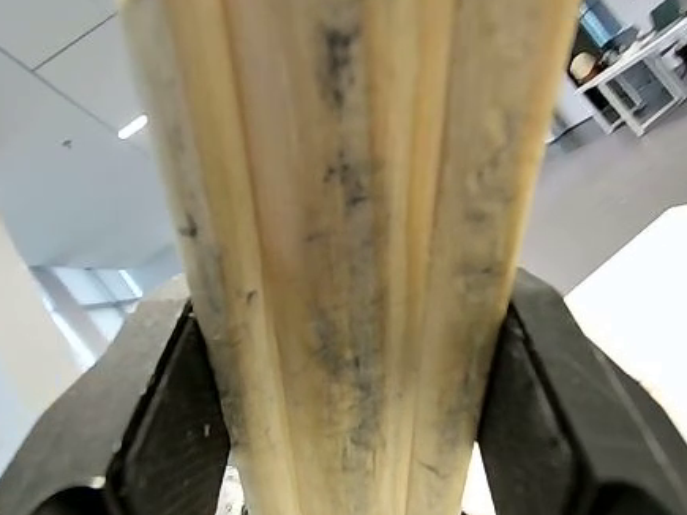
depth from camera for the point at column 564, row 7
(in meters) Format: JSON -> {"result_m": 0.053}
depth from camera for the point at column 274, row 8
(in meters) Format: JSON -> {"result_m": 0.052}
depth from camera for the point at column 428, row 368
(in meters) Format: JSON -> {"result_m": 0.072}
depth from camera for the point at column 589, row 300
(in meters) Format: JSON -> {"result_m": 0.629}
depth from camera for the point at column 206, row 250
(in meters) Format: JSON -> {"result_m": 0.061}
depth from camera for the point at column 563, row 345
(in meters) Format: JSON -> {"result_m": 0.062}
